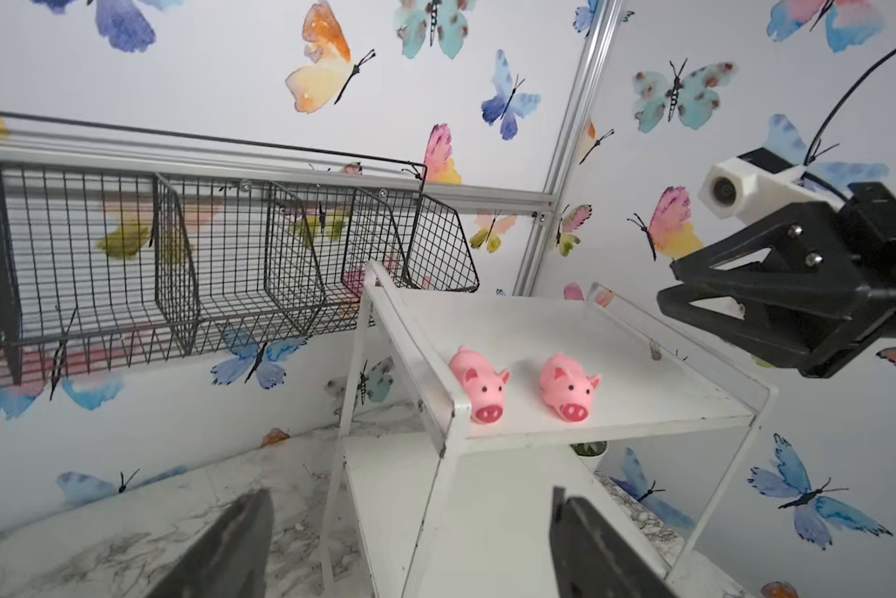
fingertips → the small pink pig at 483,384 = 16.0 centimeters.
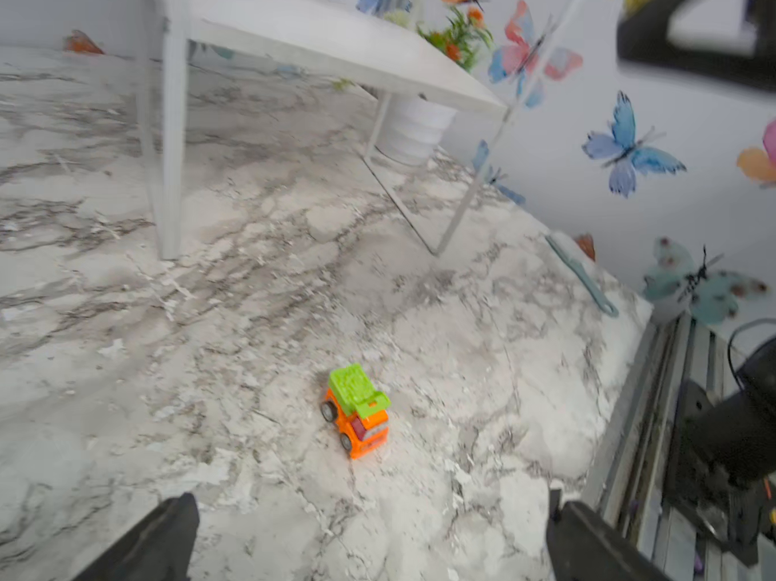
fingertips → the orange truck = 13.6 centimeters.
